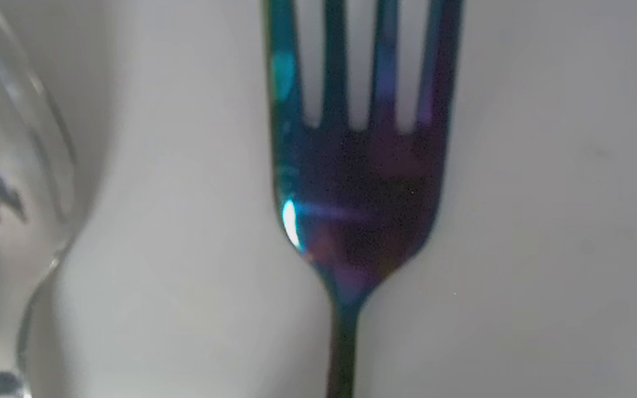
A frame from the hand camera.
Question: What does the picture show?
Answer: It shows a close-up of a multicoloured metallic fork on a pale surface, with part of a shiny silver object at the left edge.

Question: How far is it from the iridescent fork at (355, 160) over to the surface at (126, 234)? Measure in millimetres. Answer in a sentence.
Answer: I get 38mm.

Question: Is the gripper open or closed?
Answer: I can't tell, because no gripper fingers are clearly visible in the photo.

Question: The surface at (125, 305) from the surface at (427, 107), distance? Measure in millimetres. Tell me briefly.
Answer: Best guess: 56mm.

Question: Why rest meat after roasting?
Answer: Resting helps the meat hold on to its juices when it is cut.

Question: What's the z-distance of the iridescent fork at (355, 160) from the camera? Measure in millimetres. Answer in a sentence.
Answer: It's about 75mm away.

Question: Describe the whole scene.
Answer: A fork with a shiny blue, teal and purple finish lies on a plain whitish-grey surface, with its tines pointing up and cut off by the top edge. At the left edge, part of a shiny silver metallic object is visible. The picture is slightly blurry.

